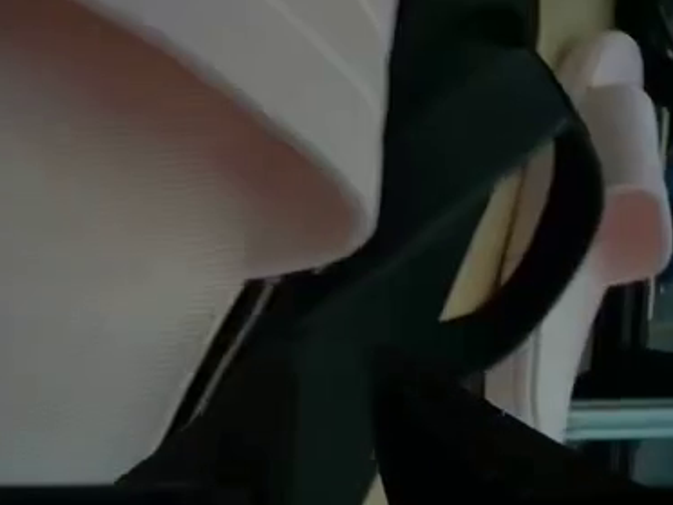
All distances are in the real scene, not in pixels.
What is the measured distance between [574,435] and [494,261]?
0.165m

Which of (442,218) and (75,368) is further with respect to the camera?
(442,218)

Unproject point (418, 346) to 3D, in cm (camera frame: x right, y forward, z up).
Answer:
(3.1, 23.1, -3.7)

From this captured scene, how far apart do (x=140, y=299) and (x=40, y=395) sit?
1.37 inches

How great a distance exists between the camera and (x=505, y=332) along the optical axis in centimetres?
23.4

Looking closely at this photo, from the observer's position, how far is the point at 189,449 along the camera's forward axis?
0.063 metres

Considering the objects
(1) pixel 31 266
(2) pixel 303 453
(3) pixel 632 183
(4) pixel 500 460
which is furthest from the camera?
(3) pixel 632 183

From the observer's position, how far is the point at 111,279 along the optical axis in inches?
5.80

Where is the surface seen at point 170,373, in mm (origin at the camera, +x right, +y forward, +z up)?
(-49, 167, -36)

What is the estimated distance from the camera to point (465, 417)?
7.4cm

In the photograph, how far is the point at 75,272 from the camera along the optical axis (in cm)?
14.0

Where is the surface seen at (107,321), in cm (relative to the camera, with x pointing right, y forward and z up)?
(-6.1, 14.9, -1.8)

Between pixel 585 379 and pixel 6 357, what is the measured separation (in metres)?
0.425

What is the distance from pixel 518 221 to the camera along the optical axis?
0.341 meters

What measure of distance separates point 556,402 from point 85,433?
0.269 m

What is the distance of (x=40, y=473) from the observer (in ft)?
0.455

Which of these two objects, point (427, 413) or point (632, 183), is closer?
point (427, 413)

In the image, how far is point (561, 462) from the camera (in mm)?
64

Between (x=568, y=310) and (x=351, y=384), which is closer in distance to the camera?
(x=351, y=384)

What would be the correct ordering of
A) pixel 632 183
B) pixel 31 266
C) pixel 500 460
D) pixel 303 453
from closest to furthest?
pixel 500 460 < pixel 31 266 < pixel 303 453 < pixel 632 183

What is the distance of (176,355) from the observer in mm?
166

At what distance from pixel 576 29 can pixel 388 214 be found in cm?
28.4
